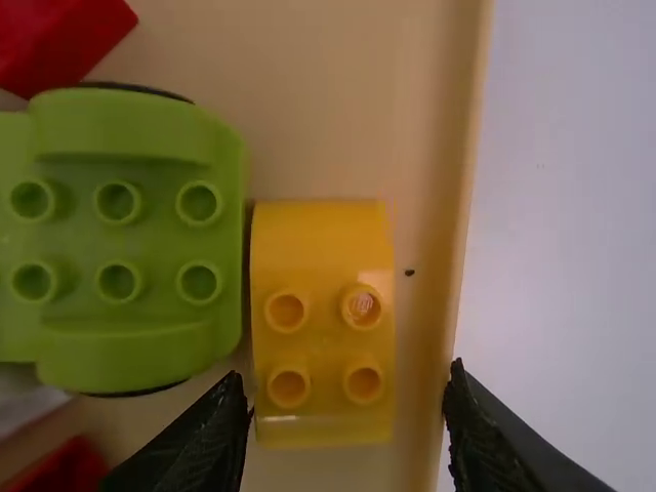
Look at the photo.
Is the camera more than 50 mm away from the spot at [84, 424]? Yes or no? Yes.
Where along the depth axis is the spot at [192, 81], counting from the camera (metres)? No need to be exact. About 0.10 m.
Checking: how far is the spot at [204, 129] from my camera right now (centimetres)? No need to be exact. About 8 cm.
